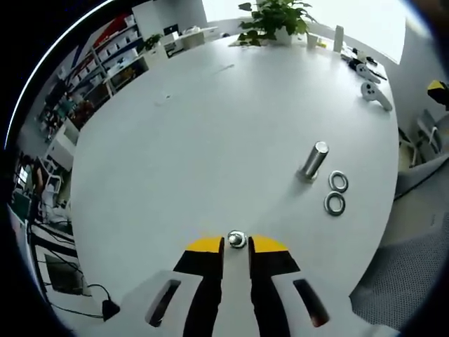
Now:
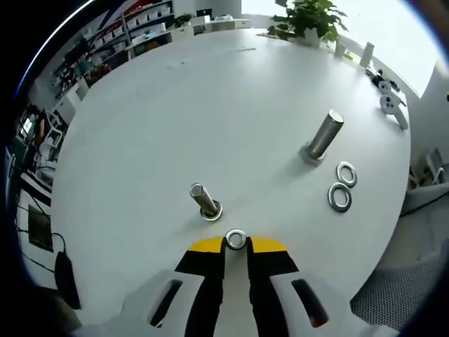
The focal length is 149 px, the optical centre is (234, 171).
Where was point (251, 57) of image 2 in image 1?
[231, 75]
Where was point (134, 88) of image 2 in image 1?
[127, 131]
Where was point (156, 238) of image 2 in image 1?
hidden
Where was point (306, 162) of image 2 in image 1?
[303, 182]
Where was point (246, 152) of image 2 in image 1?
[252, 185]
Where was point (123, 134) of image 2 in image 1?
[135, 184]
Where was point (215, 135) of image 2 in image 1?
[222, 174]
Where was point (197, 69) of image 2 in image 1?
[184, 102]
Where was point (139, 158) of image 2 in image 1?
[161, 207]
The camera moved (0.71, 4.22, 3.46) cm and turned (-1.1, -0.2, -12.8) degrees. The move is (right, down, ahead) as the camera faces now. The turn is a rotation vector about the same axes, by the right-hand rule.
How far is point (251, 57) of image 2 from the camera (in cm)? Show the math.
Same point in image 1: (231, 75)
Lens distortion: too large to triangulate
Depth by eye ≈ 32.7 cm
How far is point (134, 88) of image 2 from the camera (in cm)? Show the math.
Same point in image 1: (127, 131)
Lens distortion: too large to triangulate
Depth by eye ≈ 27.9 cm
